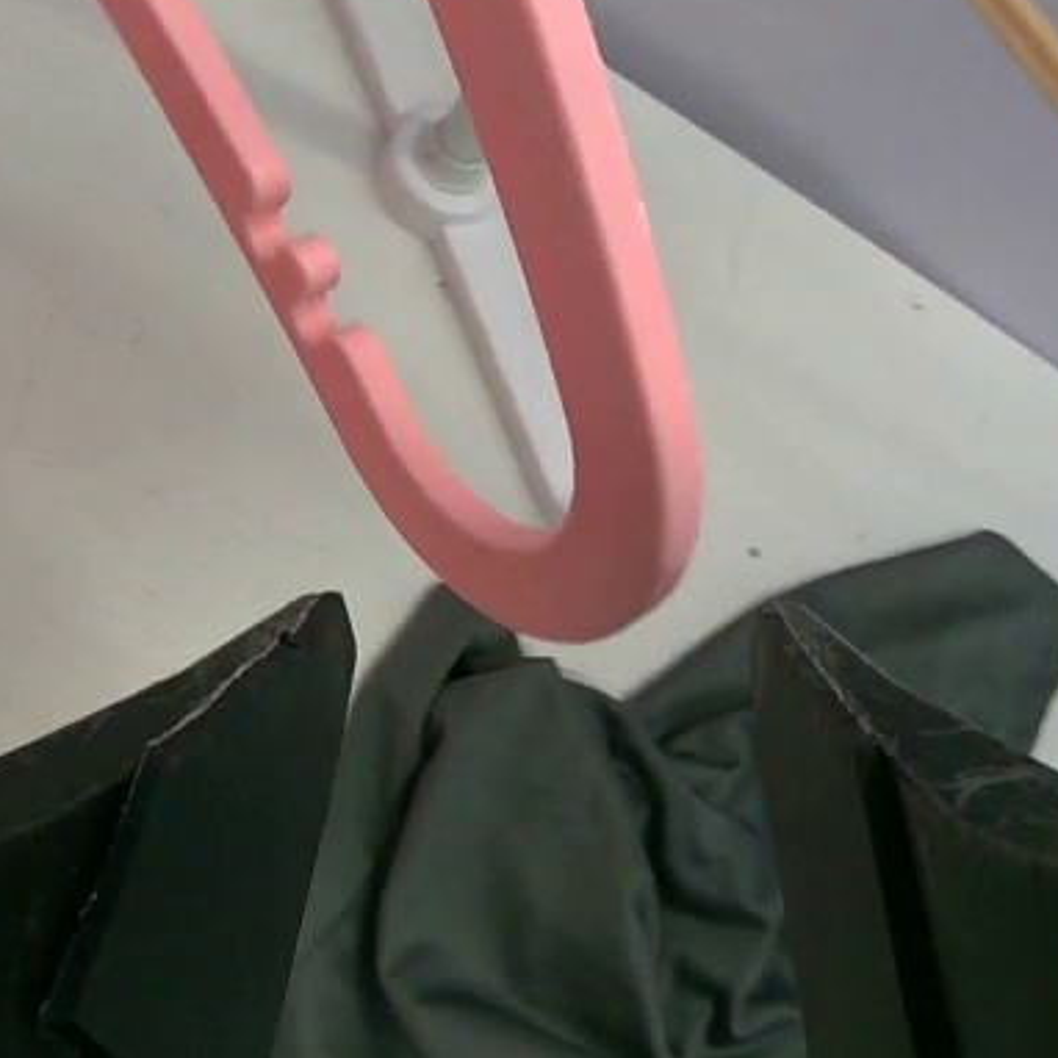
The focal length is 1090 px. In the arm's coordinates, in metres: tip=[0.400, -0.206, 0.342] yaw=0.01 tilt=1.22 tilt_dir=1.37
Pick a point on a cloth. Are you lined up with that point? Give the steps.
Cloth: pixel (541, 967)
Going straight down, the gripper lands at: (158, 742)
Error right in the picture ~ 0.147 m
Error up in the picture ~ -0.084 m
Picture right, in the arm's axes = (cos(yaw), sin(yaw)) = (cos(0.01), sin(0.01)) = (1.000, 0.010)
Picture up, in the arm's axes = (-sin(yaw), cos(yaw)) = (-0.010, 1.000)
Move = error right * picture right + error up * picture up = 0.147 * (1.000, 0.010) + (-0.084) * (-0.010, 1.000) = (0.148, -0.083) m
Target = tip + move = (0.400, -0.206) + (0.148, -0.083) = (0.548, -0.289) m
Distance to move = sqrt(0.148**2 + (-0.083)**2) = 0.170 m
Lined up (within 0.02 m)? 0.170 >= 0.02, so no
